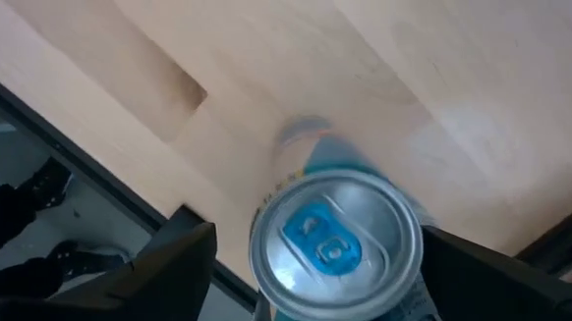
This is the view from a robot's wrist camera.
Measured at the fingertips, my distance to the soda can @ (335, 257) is 1.7 centimeters.
